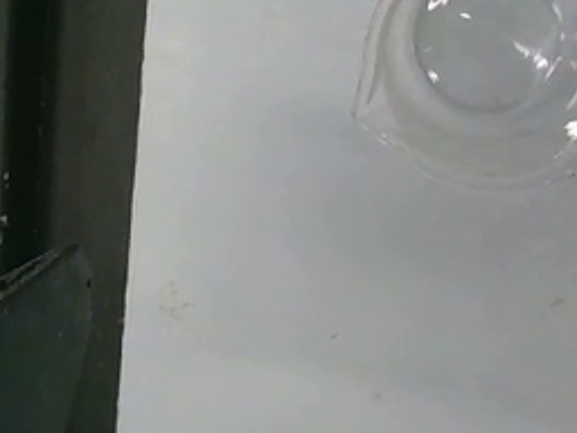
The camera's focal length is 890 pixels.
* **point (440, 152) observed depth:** 0.263 m
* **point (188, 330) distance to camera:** 0.294 m
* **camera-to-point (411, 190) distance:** 0.268 m
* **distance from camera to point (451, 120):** 0.260 m
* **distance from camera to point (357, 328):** 0.283 m
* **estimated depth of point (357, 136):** 0.267 m
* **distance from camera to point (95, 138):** 0.285 m
